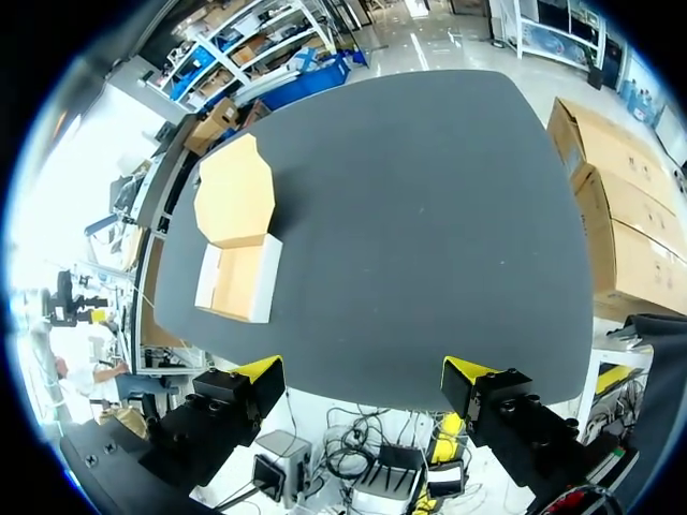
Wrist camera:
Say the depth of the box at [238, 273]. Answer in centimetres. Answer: 40.9 cm
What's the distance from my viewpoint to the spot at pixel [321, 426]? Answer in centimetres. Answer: 91.7 cm
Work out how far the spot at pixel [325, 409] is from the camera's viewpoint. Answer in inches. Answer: 36.9 in
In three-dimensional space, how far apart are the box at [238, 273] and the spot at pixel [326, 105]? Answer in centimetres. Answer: 45.8 cm
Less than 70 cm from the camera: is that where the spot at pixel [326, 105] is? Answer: yes
